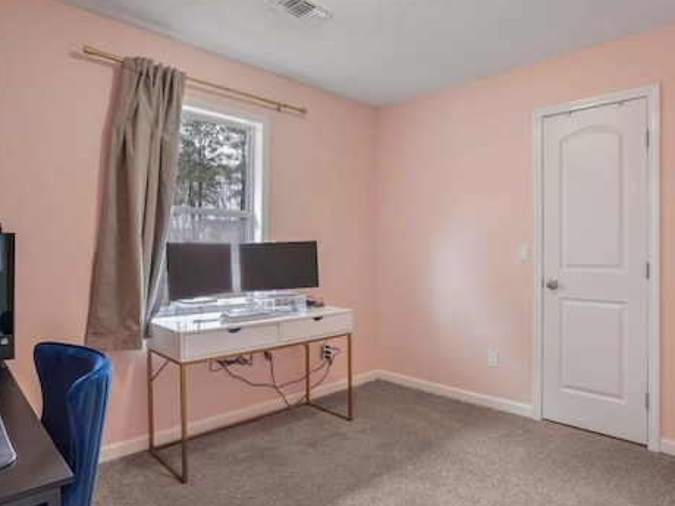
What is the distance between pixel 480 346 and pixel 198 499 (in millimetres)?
2255

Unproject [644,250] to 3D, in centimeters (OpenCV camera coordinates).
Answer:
(185, -2, 280)

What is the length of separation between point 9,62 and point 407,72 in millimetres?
2434

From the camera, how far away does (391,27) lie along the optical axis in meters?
2.73

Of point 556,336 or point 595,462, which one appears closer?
point 595,462

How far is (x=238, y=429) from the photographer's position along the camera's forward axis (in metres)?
3.16

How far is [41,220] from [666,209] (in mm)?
3459

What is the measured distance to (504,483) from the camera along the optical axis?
2.42m

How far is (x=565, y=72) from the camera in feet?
10.2

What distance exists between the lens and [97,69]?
8.64 feet

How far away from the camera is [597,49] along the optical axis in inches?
116

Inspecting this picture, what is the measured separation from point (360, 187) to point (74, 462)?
3.27 metres

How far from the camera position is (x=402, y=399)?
3733 mm

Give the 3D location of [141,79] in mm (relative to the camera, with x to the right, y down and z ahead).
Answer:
(-1117, -989, 2693)

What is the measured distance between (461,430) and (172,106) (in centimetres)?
275

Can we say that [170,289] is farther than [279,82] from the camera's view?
No

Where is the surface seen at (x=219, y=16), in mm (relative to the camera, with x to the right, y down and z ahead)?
(-660, -1322, 2627)

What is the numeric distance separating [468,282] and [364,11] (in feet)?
6.94

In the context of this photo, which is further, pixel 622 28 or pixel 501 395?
pixel 501 395

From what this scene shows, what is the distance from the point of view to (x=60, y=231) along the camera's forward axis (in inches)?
99.6

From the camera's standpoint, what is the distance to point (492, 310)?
3.53 meters
